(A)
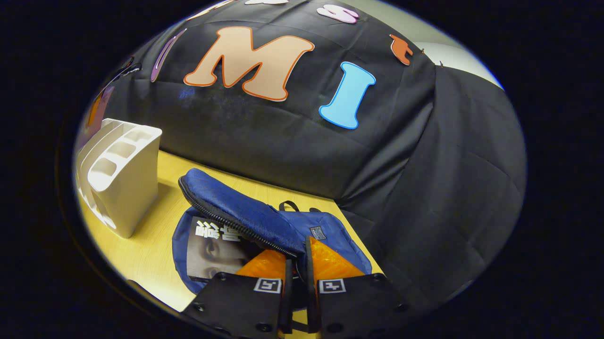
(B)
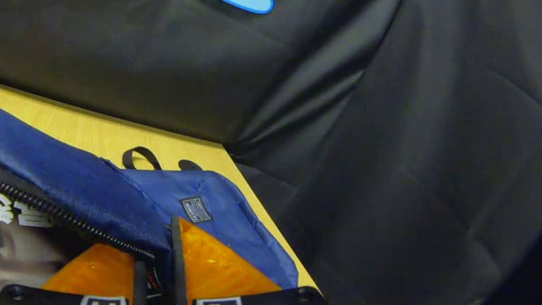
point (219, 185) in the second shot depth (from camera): 43.6 cm.
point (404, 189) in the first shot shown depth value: 73.4 cm.
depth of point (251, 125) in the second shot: 72.3 cm.
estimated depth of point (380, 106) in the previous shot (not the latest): 53.7 cm.
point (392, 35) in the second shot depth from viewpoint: 81.5 cm.
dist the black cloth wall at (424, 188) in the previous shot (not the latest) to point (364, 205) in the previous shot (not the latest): 37.0 cm.
